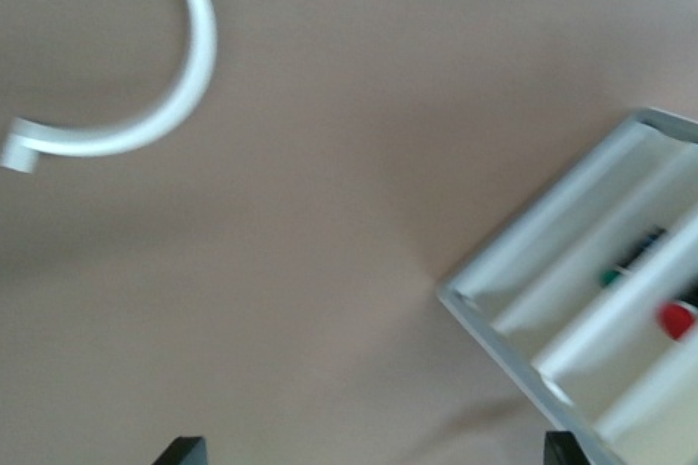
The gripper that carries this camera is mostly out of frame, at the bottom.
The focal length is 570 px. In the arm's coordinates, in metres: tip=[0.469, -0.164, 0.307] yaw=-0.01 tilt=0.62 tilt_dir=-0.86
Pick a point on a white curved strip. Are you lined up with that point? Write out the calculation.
White curved strip: at (202, 37)
Where the gripper would land if lowered vertically: (211, 117)
Gap right in the image ~ 0.003 m
Gap up in the image ~ 0.057 m
Image right, in the arm's axes = (cos(yaw), sin(yaw)) = (cos(-0.01), sin(-0.01)) = (1.000, -0.010)
Image up, in the arm's axes = (-sin(yaw), cos(yaw)) = (0.010, 1.000)
Move = gap right * image right + gap up * image up = 0.003 * (1.000, -0.010) + 0.057 * (0.010, 1.000) = (0.004, 0.057) m
Target = tip + move = (0.469, -0.164) + (0.004, 0.057) = (0.473, -0.107) m
Length of the move = sqrt(0.004**2 + 0.057**2) = 0.057 m
Lined up (within 0.02 m)? 0.057 >= 0.02, so no
